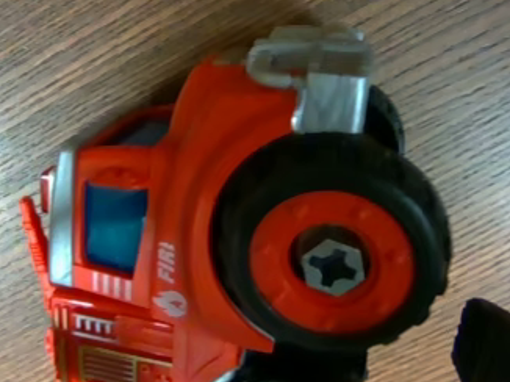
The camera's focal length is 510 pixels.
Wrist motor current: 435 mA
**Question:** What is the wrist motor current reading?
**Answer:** 435 mA

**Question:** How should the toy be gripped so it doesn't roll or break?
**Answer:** Gently, by its solid body.

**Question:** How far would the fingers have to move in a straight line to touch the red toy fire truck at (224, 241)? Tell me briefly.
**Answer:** 2.7 cm, roughly.

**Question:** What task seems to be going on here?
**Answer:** The gripper seems to be close to the toy, perhaps to pick it up or move it.

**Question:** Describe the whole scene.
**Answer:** A red toy fire truck with a big black tire and a silver-grey front bumper sits on a surface with a wood-grain look. Its cab has a blue window, and there is white lettering and a flame symbol on its side. Dark shapes show at the bottom and right edges of the view.

